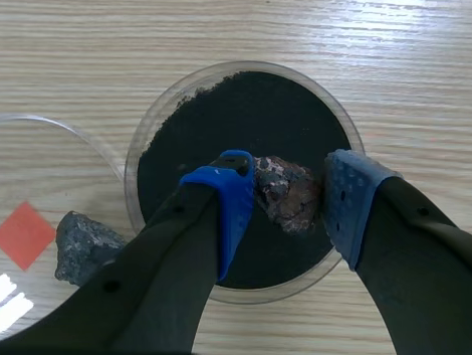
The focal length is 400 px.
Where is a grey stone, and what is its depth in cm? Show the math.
Position in the image: (83, 246)
Edge pixels: (68, 281), (97, 223)
Size in pixels = sqrt((97 - 68)**2 + (281 - 223)**2) = 65 px
Physical size ~ 2.3 cm
Depth = focal length * physical size / size in pixels = 400 * 2.3 / 65 = 14.2 cm
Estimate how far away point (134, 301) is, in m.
0.073
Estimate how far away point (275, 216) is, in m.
0.147
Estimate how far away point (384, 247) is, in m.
0.112
